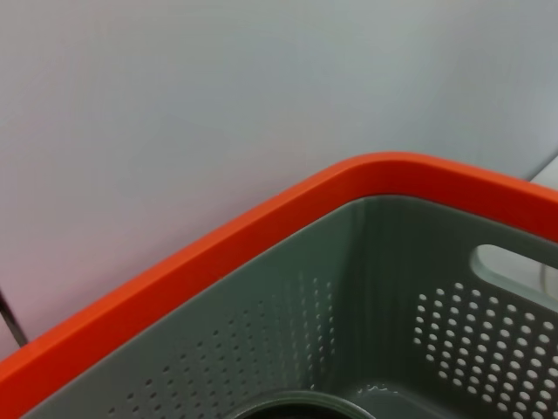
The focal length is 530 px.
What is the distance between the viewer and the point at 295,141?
322 mm

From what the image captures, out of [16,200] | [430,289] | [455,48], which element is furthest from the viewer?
[455,48]

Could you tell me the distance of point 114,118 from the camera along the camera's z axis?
23.8 cm

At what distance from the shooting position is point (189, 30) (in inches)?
9.64

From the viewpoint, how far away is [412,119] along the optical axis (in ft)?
1.313

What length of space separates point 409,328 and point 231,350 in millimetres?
127

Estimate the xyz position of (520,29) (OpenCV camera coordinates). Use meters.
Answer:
(0.210, -0.157, 0.458)

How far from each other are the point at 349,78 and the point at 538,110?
0.321m

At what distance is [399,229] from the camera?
31.4 cm

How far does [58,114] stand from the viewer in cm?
22.1

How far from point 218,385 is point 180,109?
0.497 feet

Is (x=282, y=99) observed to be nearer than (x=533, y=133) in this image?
Yes

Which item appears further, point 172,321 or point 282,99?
point 282,99

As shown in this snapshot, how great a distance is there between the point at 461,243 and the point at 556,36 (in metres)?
0.332

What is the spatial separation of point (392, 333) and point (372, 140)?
5.25 inches

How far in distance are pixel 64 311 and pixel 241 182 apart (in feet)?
0.377

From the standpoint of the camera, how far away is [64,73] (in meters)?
0.215

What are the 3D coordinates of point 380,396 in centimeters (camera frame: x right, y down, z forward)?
(7.8, 13.4, 38.9)

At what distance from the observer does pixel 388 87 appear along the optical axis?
362 mm

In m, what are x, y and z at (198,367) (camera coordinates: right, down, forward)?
(-0.039, 0.080, 0.276)

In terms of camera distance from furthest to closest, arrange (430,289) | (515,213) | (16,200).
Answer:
1. (430,289)
2. (515,213)
3. (16,200)

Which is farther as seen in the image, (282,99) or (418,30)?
(418,30)

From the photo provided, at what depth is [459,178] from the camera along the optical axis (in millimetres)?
278
